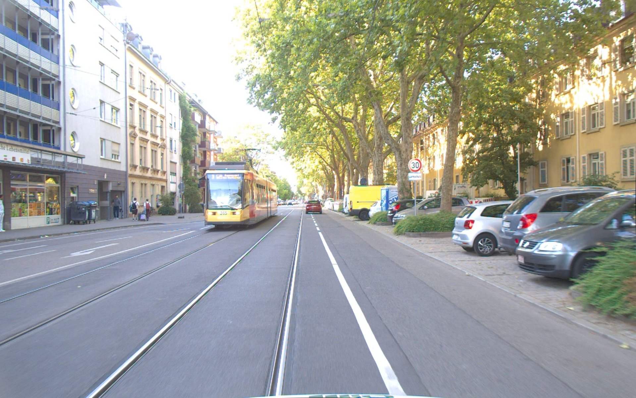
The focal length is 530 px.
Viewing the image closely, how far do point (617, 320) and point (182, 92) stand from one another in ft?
213

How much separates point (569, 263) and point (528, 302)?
1.33 meters

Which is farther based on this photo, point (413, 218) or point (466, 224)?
point (413, 218)

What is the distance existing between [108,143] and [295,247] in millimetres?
30043

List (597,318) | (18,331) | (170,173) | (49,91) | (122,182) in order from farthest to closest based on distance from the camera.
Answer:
(170,173), (122,182), (49,91), (597,318), (18,331)

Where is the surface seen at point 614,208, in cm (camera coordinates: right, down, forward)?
(526, 22, 966)

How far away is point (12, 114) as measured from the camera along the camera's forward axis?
3044 cm

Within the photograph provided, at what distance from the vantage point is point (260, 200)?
32.5m

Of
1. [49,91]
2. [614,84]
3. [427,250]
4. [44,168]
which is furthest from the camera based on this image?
[49,91]

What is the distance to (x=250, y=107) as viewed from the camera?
53.1 m

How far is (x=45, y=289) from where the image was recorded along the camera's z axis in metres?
9.51

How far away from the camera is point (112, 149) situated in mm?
42755

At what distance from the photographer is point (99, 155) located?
39964 millimetres

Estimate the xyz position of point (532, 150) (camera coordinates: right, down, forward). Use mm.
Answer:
(16157, -3345, 41370)

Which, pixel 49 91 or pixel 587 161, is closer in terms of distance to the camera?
pixel 587 161

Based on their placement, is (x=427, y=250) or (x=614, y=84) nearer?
(x=427, y=250)

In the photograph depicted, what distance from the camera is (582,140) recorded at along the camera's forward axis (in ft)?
111

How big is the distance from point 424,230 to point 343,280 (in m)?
12.7

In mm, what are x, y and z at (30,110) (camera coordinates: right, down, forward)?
(-16508, -4594, 30133)

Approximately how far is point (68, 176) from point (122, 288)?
28346 mm

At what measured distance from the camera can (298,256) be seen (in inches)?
568

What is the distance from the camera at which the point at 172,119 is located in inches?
2465

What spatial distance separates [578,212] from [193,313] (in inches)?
300
